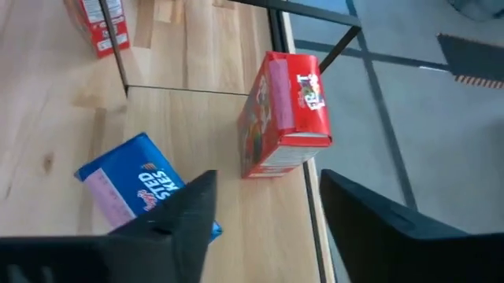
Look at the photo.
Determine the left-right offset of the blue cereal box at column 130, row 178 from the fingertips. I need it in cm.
left by 7.0
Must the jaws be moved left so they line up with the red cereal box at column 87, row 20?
yes
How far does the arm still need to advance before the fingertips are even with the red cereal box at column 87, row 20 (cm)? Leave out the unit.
20.0
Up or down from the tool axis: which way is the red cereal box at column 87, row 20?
up
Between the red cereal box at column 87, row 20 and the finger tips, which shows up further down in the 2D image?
the finger tips
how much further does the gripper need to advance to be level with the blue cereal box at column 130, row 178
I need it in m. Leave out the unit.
0.015
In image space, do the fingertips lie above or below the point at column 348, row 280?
above
